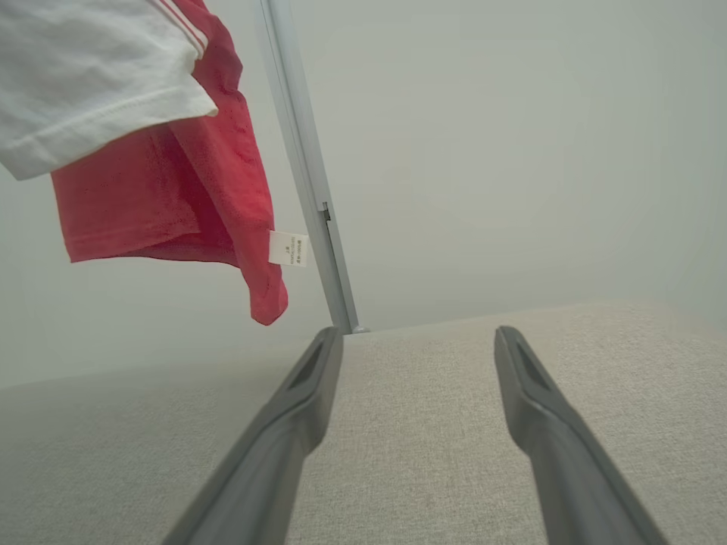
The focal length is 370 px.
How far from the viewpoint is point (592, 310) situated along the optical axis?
16.78 inches

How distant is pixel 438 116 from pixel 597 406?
0.54 m

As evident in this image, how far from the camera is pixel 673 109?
1.912 feet

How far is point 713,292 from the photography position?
65.7cm

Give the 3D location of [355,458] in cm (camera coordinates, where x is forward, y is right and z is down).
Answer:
(25.9, -0.6, 13.2)

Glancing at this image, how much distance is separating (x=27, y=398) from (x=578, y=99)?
0.90 meters

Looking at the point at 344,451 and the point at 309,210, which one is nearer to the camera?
the point at 344,451

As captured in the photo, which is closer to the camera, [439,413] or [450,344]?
[439,413]

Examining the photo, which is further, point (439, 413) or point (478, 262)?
point (478, 262)

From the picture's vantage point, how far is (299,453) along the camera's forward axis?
0.07 metres

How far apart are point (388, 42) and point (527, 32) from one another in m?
0.22

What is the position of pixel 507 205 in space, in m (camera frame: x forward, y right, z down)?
(0.674, 0.264, -0.124)

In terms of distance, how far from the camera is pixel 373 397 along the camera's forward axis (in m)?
0.33

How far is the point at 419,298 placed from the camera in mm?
756

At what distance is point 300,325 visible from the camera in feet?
2.70

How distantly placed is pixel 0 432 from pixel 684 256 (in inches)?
41.12

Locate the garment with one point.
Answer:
(154,182)

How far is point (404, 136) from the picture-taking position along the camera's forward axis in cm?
66.8
